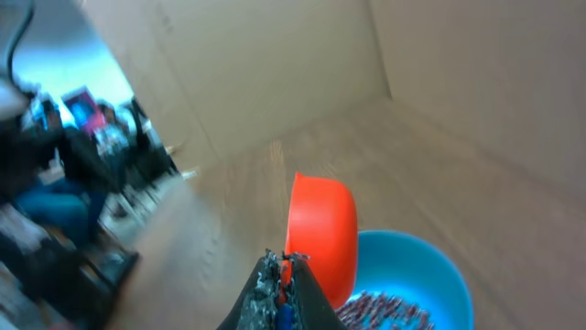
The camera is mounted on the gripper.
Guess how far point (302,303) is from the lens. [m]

0.064 meters.

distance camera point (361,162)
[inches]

25.8 inches.

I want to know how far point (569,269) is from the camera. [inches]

11.8 inches.

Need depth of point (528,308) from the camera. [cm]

28.3 centimeters.

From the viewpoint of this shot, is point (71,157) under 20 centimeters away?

No.

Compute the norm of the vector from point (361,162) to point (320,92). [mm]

380 millimeters.

